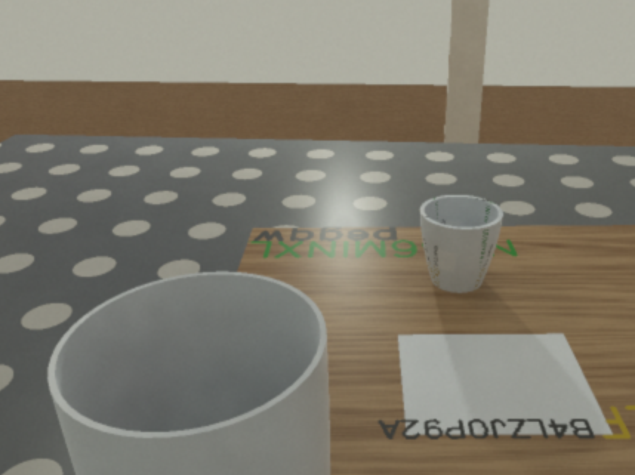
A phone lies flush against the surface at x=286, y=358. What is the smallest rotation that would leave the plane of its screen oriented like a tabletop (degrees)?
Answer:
89°
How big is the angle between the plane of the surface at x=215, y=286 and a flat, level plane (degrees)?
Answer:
90°
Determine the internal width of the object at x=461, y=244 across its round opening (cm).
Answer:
4.5cm
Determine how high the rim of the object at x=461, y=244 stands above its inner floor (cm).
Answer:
4.0cm
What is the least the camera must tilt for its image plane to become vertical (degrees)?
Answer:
27°
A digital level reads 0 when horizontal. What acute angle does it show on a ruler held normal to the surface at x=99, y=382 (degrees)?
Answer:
0°
